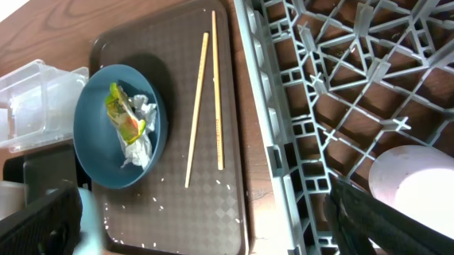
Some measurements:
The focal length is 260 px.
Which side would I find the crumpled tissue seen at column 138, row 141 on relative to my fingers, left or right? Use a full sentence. Compared with the jaws, the crumpled tissue seen at column 138, row 141 is off to the left.
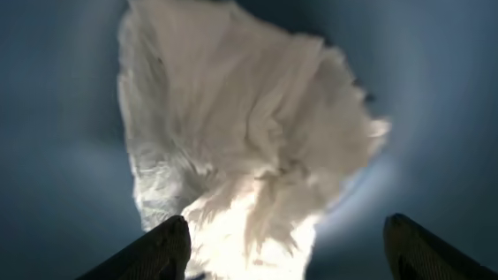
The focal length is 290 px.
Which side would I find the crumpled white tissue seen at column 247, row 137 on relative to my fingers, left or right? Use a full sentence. Compared with the jaws, the crumpled white tissue seen at column 247, row 137 is off to the left.
